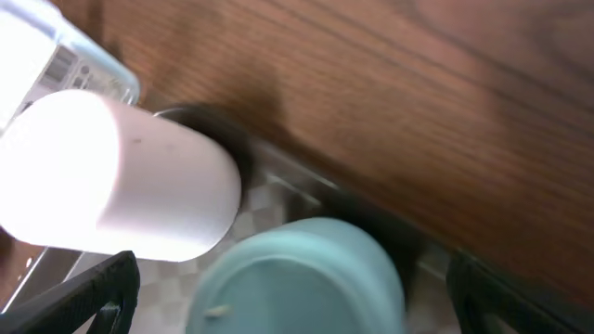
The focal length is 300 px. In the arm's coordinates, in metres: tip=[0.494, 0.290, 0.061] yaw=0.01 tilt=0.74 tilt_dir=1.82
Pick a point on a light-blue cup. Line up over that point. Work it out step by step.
Light-blue cup: pixel (297, 278)
Where the gripper would land: (293, 276)
Gap right in the picture ≈ 0.005 m
Gap up in the picture ≈ 0.000 m
Picture right, in the arm's axes = (cos(yaw), sin(yaw)) = (cos(0.01), sin(0.01)) = (1.000, 0.010)
Picture up, in the arm's axes = (-sin(yaw), cos(yaw)) = (-0.010, 1.000)
Move = gap right × picture right + gap up × picture up = 0.005 × (1.000, 0.010) + 0.000 × (-0.010, 1.000) = (0.005, 0.000) m
Goal = tip + move = (0.494, 0.290) + (0.005, 0.000) = (0.499, 0.290) m
Length of the move = √(0.005² + 0.000²) = 0.005 m
Lined up already (within 0.02 m)? 0.005 < 0.02, so yes
